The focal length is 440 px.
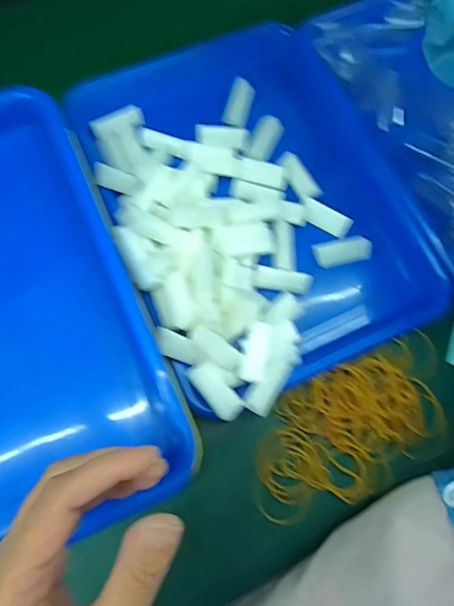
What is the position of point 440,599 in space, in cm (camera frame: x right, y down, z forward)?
(10.5, 14.6, 22.8)

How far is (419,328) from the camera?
15.59 inches

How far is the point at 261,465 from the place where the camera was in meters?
0.362

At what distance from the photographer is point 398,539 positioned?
0.872 feet

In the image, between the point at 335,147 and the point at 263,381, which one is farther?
the point at 335,147

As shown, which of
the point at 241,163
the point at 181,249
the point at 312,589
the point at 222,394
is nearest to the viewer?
the point at 312,589

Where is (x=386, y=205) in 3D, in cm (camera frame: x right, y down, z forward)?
(14.7, -9.0, 40.7)

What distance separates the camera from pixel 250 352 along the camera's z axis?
1.135 ft

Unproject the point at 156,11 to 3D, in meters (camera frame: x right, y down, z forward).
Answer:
(-0.087, -0.360, 0.530)

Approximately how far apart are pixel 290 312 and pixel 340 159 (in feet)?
0.595

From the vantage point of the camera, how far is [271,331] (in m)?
0.351

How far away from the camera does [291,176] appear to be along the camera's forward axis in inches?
16.34

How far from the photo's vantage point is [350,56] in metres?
0.437

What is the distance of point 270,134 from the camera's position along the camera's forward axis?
423 mm

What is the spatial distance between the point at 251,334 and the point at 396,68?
30.9 centimetres

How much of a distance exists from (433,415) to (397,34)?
1.190 feet

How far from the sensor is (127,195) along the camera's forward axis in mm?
392

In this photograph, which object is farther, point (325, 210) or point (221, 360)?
point (325, 210)

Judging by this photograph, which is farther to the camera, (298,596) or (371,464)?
(371,464)

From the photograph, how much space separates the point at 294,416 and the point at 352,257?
0.150 meters

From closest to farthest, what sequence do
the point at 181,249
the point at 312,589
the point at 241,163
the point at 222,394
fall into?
the point at 312,589
the point at 222,394
the point at 181,249
the point at 241,163

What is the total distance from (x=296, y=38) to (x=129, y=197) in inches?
9.39

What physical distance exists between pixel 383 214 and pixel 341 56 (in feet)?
0.555
